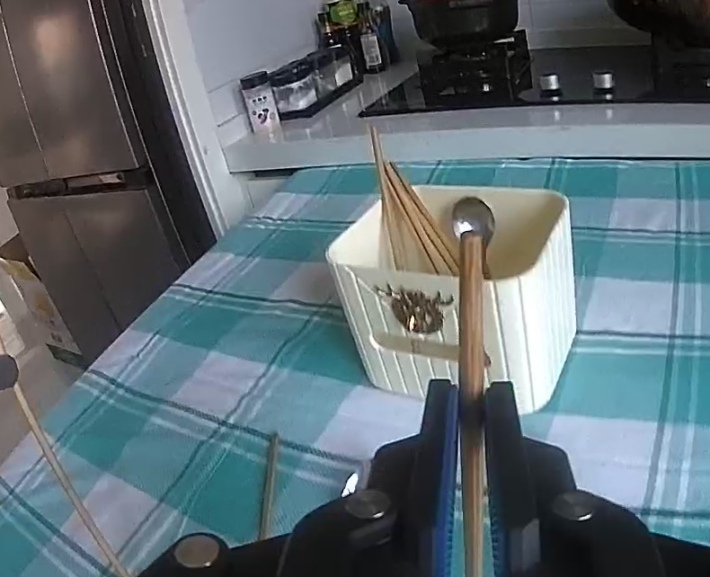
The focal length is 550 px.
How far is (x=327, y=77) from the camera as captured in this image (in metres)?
1.105

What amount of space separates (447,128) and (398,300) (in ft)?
1.617

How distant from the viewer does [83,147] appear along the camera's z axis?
112.9cm

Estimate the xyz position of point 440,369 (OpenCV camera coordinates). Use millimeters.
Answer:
(62, 60, 402)

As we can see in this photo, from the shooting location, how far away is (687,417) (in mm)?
335

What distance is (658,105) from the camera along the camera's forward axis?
0.684 m

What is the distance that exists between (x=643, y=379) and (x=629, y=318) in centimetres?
7.6

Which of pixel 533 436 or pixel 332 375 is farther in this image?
pixel 332 375

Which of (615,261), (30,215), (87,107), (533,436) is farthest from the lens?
(30,215)

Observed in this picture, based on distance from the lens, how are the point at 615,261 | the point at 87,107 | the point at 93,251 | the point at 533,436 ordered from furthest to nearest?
the point at 93,251
the point at 87,107
the point at 615,261
the point at 533,436

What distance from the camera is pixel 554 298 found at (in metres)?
0.371

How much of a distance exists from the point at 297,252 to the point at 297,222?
89mm

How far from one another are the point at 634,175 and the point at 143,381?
0.640 metres

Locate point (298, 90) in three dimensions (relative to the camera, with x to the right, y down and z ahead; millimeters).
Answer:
(-119, -378, 1022)

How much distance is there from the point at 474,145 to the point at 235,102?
49.7 centimetres

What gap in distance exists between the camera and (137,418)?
0.507 metres

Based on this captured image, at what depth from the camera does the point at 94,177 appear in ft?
3.840

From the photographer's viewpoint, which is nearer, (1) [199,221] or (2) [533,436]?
(2) [533,436]

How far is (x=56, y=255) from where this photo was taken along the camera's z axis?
1.492m

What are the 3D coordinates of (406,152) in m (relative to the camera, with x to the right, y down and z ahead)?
(0.077, -0.210, 0.835)

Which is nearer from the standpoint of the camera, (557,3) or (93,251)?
(557,3)

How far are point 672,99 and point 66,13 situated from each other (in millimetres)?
1140

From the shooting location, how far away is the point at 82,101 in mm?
1041
